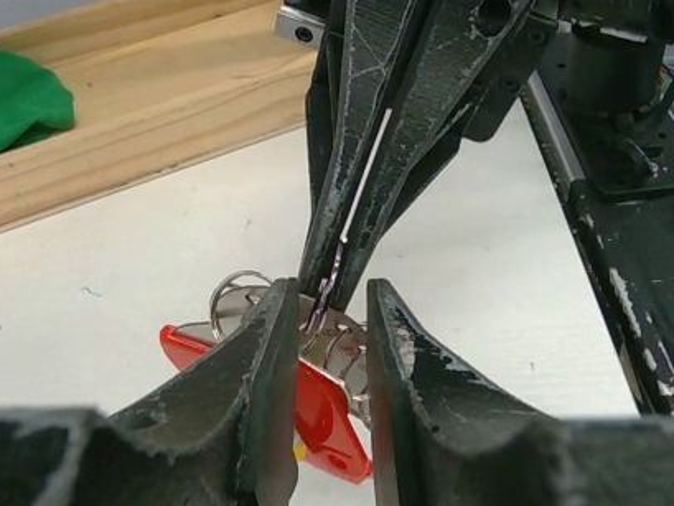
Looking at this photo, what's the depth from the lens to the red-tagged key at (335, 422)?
6.6in
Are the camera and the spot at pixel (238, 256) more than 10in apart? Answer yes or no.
yes
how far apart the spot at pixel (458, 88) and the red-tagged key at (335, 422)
3.5in
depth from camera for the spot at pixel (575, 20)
15.6in
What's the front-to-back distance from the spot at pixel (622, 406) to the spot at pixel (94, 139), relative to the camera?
5.2in
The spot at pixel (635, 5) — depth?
14.1in
